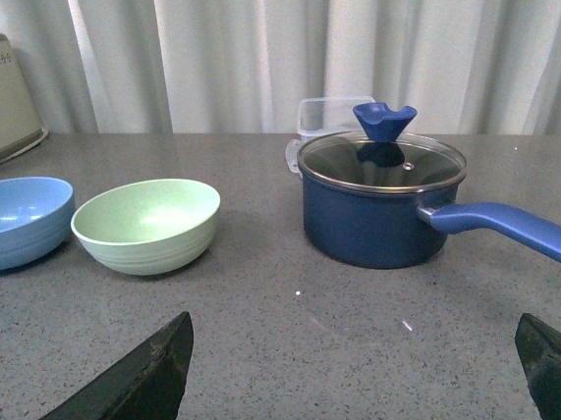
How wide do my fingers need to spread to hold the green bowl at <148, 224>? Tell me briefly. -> For the green bowl at <148, 224>, the width is 11.8 cm.
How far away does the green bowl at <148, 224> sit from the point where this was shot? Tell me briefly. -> The distance between the lens and the green bowl at <148, 224> is 43.5 cm.
